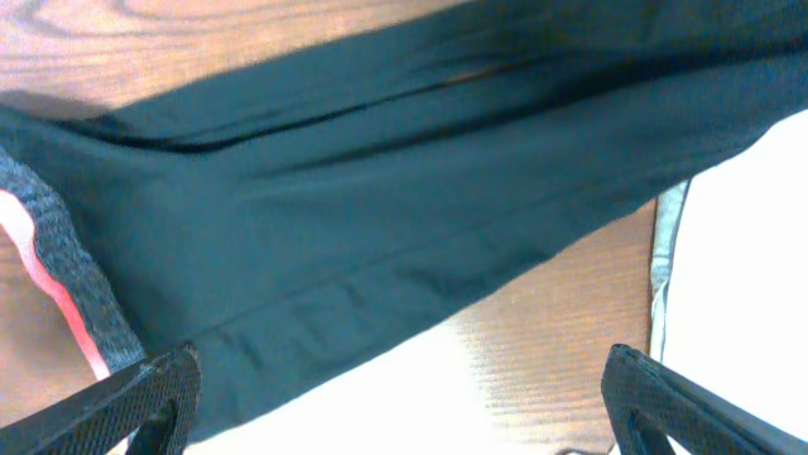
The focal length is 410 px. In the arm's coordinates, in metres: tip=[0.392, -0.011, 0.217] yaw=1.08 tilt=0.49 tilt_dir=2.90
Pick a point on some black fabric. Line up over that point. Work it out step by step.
Black fabric: pixel (316, 197)
Going straight down, the gripper lands at: (439, 285)
Gap right in the picture ≈ -0.100 m
Gap up in the picture ≈ 0.069 m
Picture right, in the arm's axes = (cos(yaw), sin(yaw)) = (cos(1.08), sin(1.08)) = (0.471, 0.882)
Picture up, in the arm's axes = (-sin(yaw), cos(yaw)) = (-0.882, 0.471)
Move = gap right × picture right + gap up × picture up = -0.100 × (0.471, 0.882) + 0.069 × (-0.882, 0.471) = (-0.108, -0.056) m
New position = tip + move = (0.392, -0.011) + (-0.108, -0.056) = (0.284, -0.067) m
Distance to move = √((-0.108)² + (-0.056)²) = 0.122 m
Already lined up (within 0.02 m)? 0.122 ≥ 0.02, so no
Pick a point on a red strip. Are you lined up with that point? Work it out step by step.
Red strip: pixel (54, 288)
Going straight down, the gripper lands at: (439, 285)
Gap right in the picture ≈ -0.336 m
Gap up in the picture ≈ -0.010 m
Picture right, in the arm's axes = (cos(yaw), sin(yaw)) = (cos(1.08), sin(1.08)) = (0.471, 0.882)
Picture up, in the arm's axes = (-sin(yaw), cos(yaw)) = (-0.882, 0.471)
Move = gap right × picture right + gap up × picture up = -0.336 × (0.471, 0.882) + (-0.010) × (-0.882, 0.471) = (-0.149, -0.301) m
New position = tip + move = (0.392, -0.011) + (-0.149, -0.301) = (0.243, -0.312) m
Distance to move = √((-0.149)² + (-0.301)²) = 0.336 m
Lined up (within 0.02 m)? 0.336 ≥ 0.02, so no
